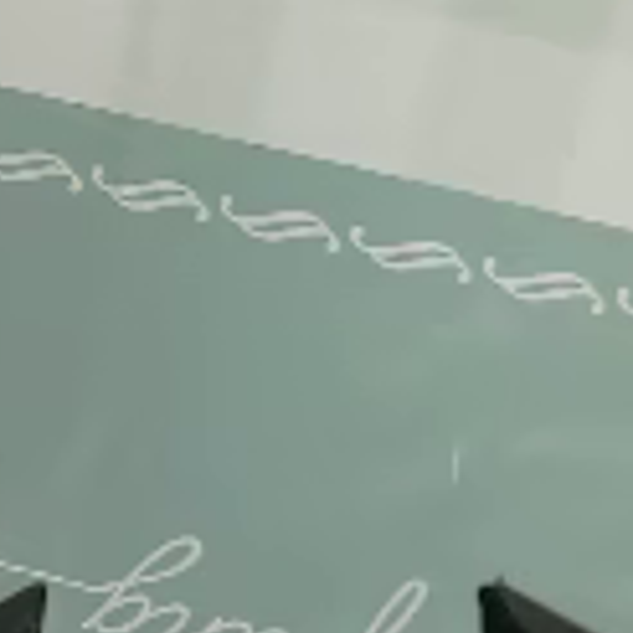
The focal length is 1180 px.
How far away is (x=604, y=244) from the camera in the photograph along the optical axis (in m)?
0.305

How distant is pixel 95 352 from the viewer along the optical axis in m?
0.320

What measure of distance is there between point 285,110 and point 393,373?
0.074 metres

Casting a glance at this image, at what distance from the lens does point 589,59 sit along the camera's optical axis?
0.296 meters

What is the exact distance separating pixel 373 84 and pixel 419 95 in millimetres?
12

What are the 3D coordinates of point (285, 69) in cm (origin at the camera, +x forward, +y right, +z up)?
(30.1, -0.8, 6.2)

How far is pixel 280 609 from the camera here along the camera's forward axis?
330 millimetres

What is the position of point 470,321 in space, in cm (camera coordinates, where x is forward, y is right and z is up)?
(31.1, 4.0, -0.1)

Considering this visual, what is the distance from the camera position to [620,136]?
29.9cm

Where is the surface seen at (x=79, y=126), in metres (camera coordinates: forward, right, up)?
(0.308, -0.062, 0.049)

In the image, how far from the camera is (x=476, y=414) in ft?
1.034

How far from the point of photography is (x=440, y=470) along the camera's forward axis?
1.045ft

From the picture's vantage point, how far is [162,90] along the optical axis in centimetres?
30.4

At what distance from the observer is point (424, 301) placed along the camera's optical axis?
1.020ft

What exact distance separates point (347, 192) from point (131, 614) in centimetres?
13.5

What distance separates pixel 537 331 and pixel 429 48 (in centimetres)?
7.7

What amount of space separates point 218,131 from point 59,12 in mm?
50

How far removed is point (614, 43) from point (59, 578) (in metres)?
0.207
